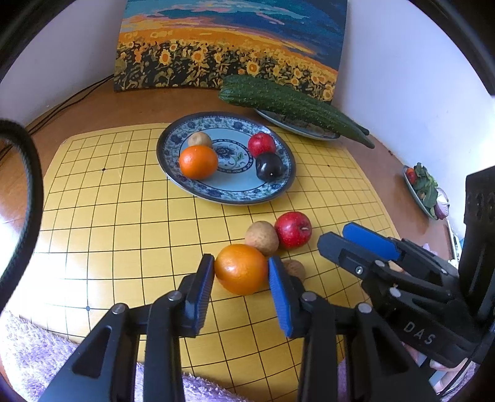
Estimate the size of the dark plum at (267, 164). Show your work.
Actual span ≈ 2.9 cm
Opposite edges: (261, 153), (276, 180)
Span in the image = √((276 - 261)² + (180 - 153)²) = 31 px
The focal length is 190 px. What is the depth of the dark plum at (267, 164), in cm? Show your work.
Depth = focal length · actual span / span in the image = 190 · 2.9 / 31 = 17.8 cm
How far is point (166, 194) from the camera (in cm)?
15.8
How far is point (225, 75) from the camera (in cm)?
29.8
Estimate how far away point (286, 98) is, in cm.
22.6
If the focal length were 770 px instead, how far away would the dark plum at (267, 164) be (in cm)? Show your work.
Depth = focal length · actual span / span in the image = 770 · 2.9 / 31 = 72.0 cm
